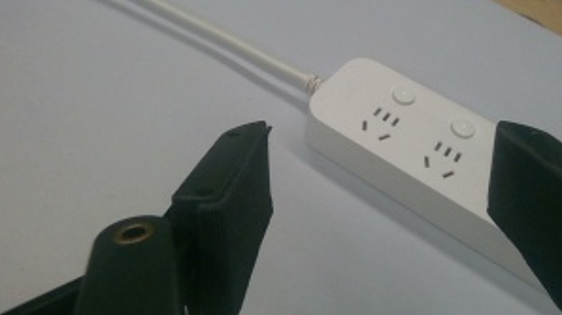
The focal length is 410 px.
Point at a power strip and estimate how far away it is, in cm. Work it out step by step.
Location: (389, 129)
Opposite edges: (414, 210), (474, 114)
Span in pixels = sqrt((474 - 414)^2 + (210 - 114)^2) = 113 px
Real span ≈ 7.2 cm
Depth = focal length * real span / span in pixels = 410 * 7.2 / 113 = 26.1 cm
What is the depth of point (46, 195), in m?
0.227
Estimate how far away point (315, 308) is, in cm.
20.5
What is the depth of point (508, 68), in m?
0.335
